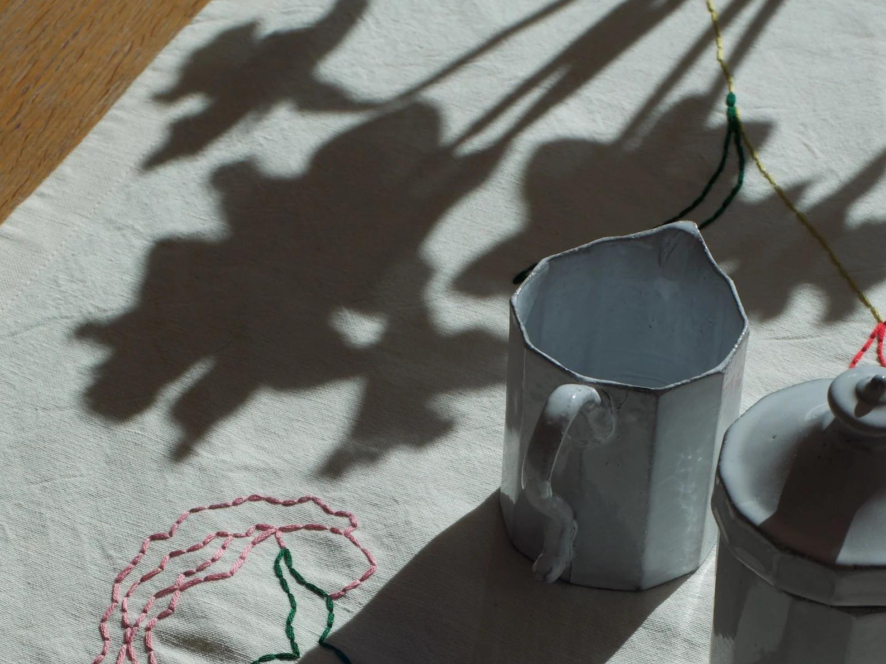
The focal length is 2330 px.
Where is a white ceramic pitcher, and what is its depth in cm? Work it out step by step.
Position in the image: (620, 407)
Edges: (593, 583), (650, 229)
Apparent size = sqrt((650 - 593)^2 + (583 - 229)^2) = 359 px
Physical size ≈ 12.5 cm
Distance from the camera = focal length * physical size / apparent size = 2330 * 12.5 / 359 = 81.1 cm
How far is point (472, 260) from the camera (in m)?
0.97
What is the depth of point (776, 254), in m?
0.95
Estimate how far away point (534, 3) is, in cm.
109.7
